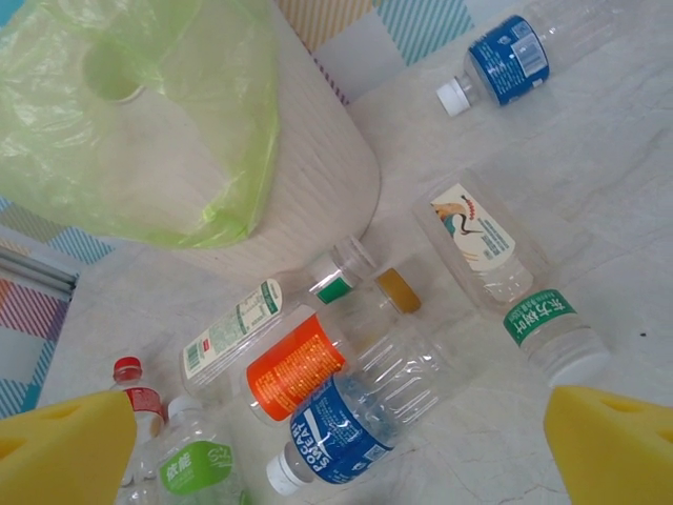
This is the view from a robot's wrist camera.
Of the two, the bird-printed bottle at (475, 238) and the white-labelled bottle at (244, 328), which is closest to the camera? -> bird-printed bottle
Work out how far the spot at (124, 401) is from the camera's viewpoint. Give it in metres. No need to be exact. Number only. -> 0.09
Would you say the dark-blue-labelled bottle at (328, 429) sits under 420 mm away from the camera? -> yes
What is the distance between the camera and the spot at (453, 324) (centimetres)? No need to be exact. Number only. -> 32
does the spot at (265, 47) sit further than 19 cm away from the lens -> yes
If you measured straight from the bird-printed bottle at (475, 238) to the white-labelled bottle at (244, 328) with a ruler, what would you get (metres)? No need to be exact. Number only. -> 0.21
